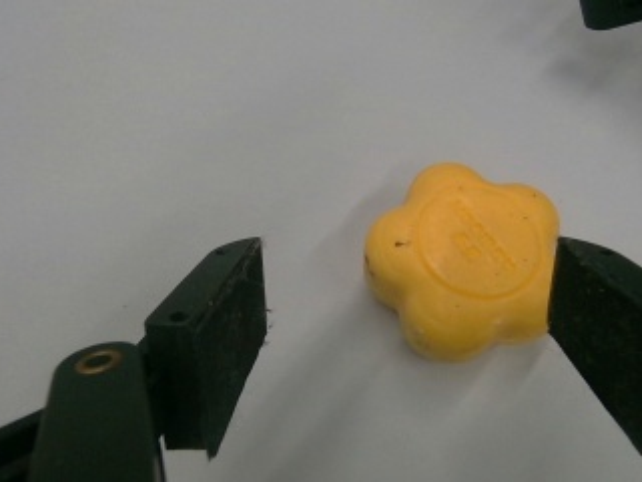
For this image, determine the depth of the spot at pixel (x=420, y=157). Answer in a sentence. Measured from the camera, the spot at pixel (x=420, y=157) is 182 millimetres away.
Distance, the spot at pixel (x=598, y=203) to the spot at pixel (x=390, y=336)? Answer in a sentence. The spot at pixel (x=598, y=203) and the spot at pixel (x=390, y=336) sit about 104 millimetres from each other.
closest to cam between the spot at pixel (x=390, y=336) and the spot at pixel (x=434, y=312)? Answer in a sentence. Of the spot at pixel (x=390, y=336) and the spot at pixel (x=434, y=312), the shallower in depth is the spot at pixel (x=434, y=312).
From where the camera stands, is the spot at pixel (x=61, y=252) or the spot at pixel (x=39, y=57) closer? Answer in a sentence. Between the spot at pixel (x=61, y=252) and the spot at pixel (x=39, y=57), the one that comes first in depth is the spot at pixel (x=61, y=252).
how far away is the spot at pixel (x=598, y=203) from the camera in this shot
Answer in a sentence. The camera sees the spot at pixel (x=598, y=203) at a depth of 168 millimetres.
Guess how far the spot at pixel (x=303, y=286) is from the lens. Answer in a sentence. In camera coordinates, the spot at pixel (x=303, y=286) has a depth of 159 millimetres.
